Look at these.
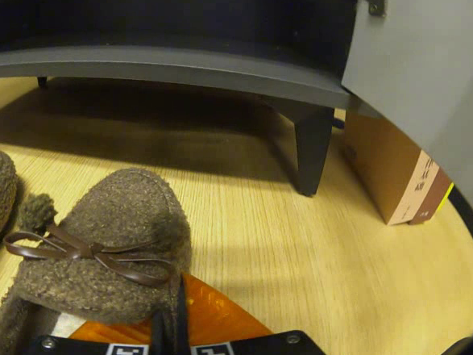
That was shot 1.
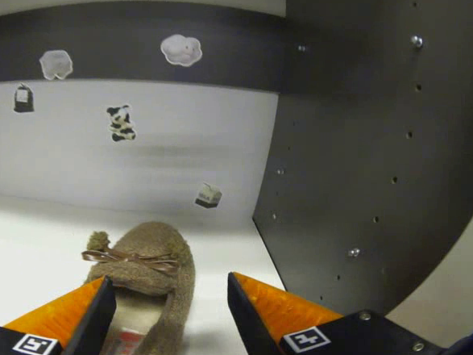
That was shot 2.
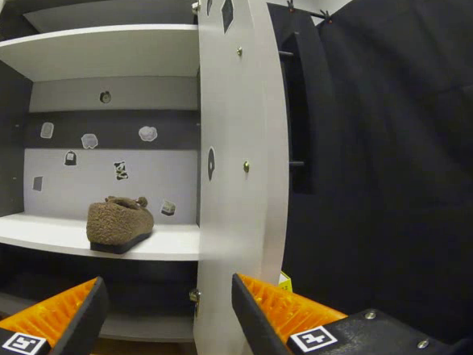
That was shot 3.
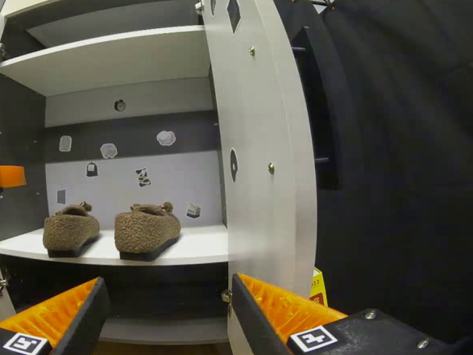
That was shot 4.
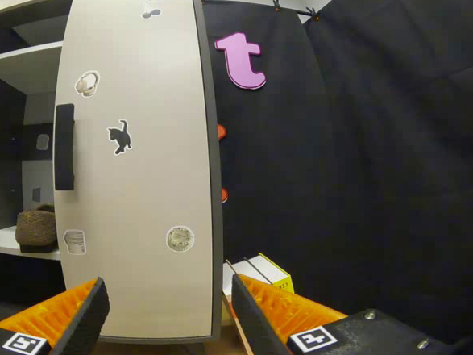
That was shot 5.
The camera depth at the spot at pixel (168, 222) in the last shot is 37.2 cm.
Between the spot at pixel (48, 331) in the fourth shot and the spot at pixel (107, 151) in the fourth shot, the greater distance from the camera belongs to the spot at pixel (107, 151) in the fourth shot.
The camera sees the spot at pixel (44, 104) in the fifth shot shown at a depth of 56.1 cm.
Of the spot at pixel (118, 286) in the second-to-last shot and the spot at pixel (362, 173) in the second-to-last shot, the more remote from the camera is the spot at pixel (362, 173) in the second-to-last shot.
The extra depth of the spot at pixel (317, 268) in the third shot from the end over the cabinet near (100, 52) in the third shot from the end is 48.7 cm.
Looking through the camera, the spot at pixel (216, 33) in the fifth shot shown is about 90.0 cm away.
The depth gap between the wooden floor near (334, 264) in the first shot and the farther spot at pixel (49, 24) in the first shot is 11.5 cm.
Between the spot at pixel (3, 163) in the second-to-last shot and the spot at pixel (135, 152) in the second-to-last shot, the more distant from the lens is the spot at pixel (135, 152) in the second-to-last shot.
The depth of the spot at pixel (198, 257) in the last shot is 38.4 cm.
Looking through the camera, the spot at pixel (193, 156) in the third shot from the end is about 66.8 cm away.
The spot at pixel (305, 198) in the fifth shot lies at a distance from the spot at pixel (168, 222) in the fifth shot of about 68.1 cm.
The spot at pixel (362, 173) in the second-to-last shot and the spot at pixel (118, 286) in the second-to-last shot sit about 93.1 cm from each other.
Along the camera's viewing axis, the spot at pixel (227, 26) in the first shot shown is 37.6 cm out.
